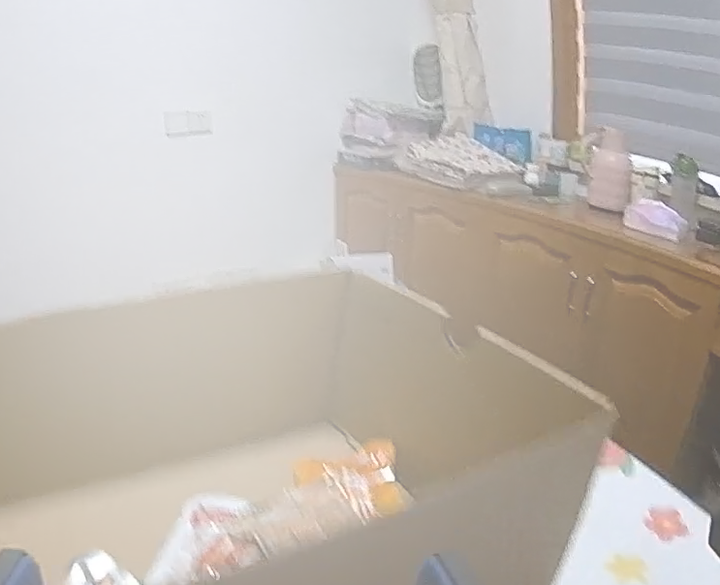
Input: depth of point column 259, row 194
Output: 2.05 meters
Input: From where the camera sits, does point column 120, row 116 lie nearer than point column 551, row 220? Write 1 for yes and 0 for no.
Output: 0
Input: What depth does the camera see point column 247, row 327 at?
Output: 0.37 meters
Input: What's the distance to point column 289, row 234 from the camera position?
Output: 2.16 meters
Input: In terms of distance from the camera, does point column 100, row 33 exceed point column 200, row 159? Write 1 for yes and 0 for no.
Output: 0
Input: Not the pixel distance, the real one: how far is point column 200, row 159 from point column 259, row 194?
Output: 0.25 meters
